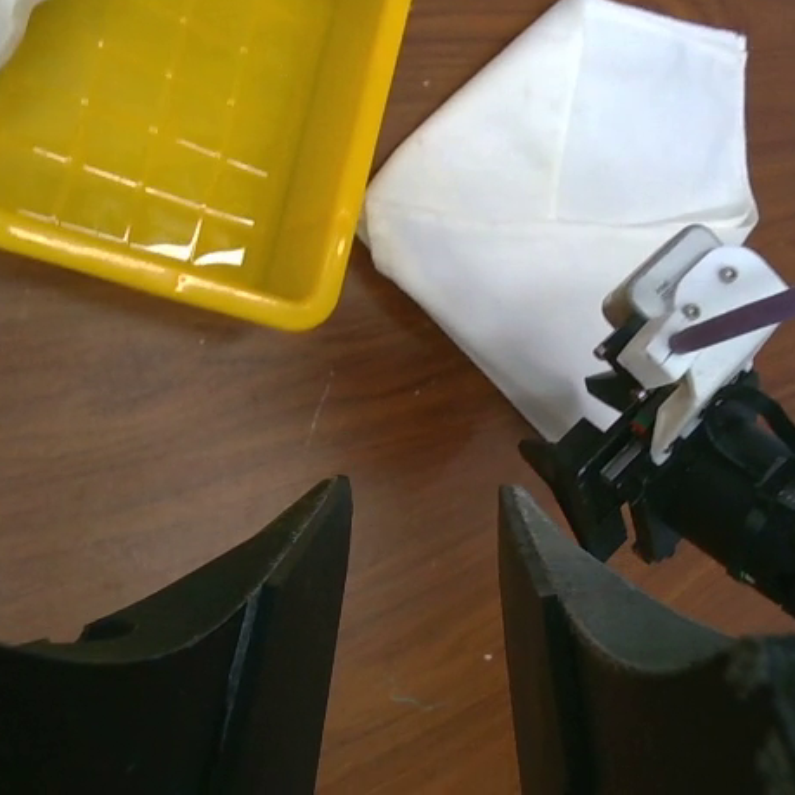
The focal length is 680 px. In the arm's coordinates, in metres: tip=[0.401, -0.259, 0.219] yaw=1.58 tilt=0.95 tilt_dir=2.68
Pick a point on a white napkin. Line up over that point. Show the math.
White napkin: at (596, 141)
Going straight down, the gripper lands at: (205, 424)
Offset right in the picture: about 0.240 m
Offset up in the picture: about 0.174 m
Picture right, in the arm's axes = (cos(yaw), sin(yaw)) = (cos(1.58), sin(1.58)) = (-0.009, 1.000)
Picture up, in the arm's axes = (-sin(yaw), cos(yaw)) = (-1.000, -0.009)
Move = offset right * picture right + offset up * picture up = 0.240 * (-0.009, 1.000) + 0.174 * (-1.000, -0.009) = (-0.176, 0.238) m
Goal = tip + move = (0.401, -0.259) + (-0.176, 0.238) = (0.225, -0.021) m
Distance to move = sqrt((-0.176)^2 + 0.238^2) = 0.296 m
Already lined up (within 0.02 m)? 0.296 >= 0.02, so no
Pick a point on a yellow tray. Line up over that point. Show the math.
Yellow tray: at (168, 144)
Going straight down, the gripper lands at: (205, 424)
Offset right in the picture: about -0.018 m
Offset up in the picture: about 0.125 m
Picture right, in the arm's axes = (cos(yaw), sin(yaw)) = (cos(1.58), sin(1.58)) = (-0.009, 1.000)
Picture up, in the arm's axes = (-sin(yaw), cos(yaw)) = (-1.000, -0.009)
Move = offset right * picture right + offset up * picture up = -0.018 * (-0.009, 1.000) + 0.125 * (-1.000, -0.009) = (-0.125, -0.019) m
Goal = tip + move = (0.401, -0.259) + (-0.125, -0.019) = (0.276, -0.278) m
Distance to move = sqrt((-0.125)^2 + (-0.019)^2) = 0.126 m
Already lined up (within 0.02 m)? 0.126 >= 0.02, so no
